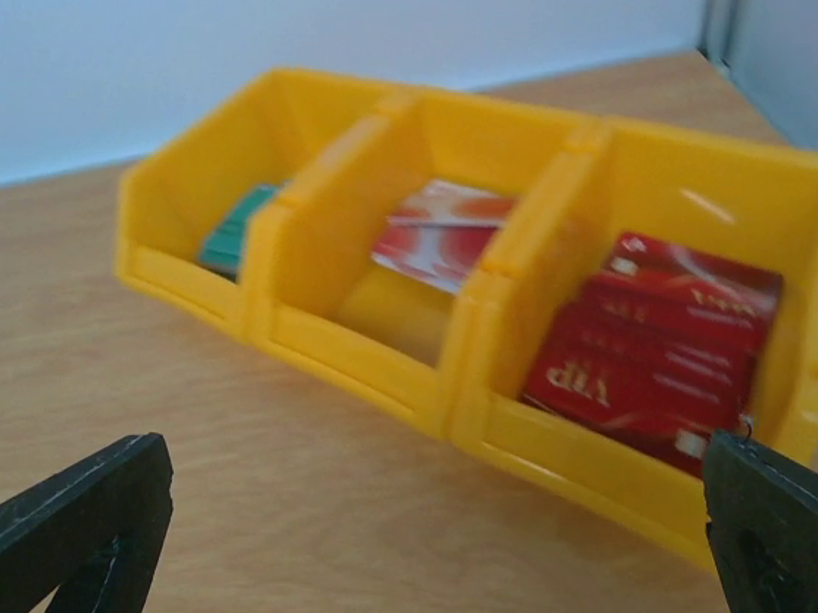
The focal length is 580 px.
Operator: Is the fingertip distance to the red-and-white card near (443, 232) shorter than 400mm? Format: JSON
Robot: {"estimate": true}
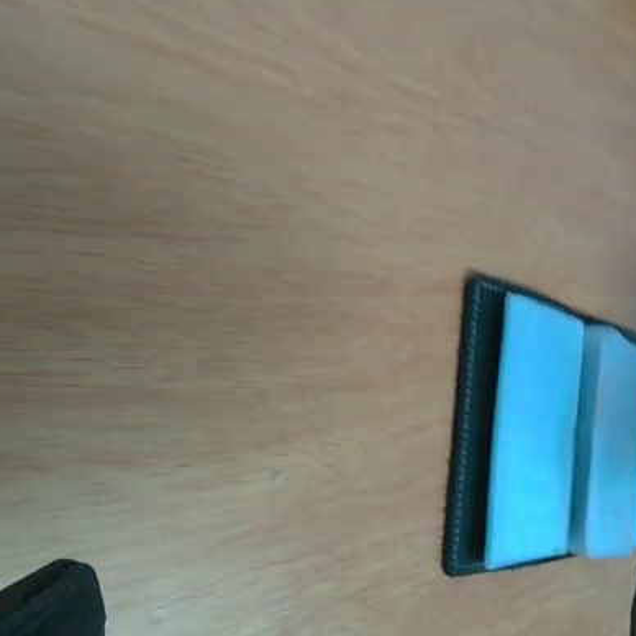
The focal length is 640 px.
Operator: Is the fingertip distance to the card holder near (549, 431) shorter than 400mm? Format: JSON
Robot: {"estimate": true}
